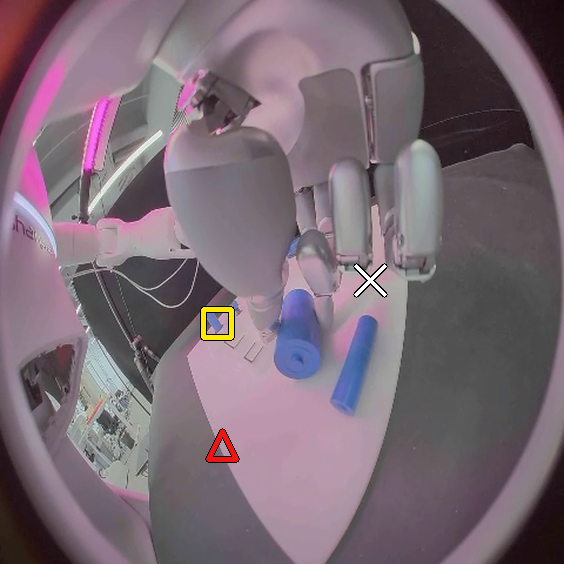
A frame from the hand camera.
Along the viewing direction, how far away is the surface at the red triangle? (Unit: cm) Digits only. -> 9.8
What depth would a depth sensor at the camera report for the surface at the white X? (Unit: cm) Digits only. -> 14.2
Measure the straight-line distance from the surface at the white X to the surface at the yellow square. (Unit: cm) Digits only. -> 25.4
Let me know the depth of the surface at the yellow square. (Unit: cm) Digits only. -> 27.1
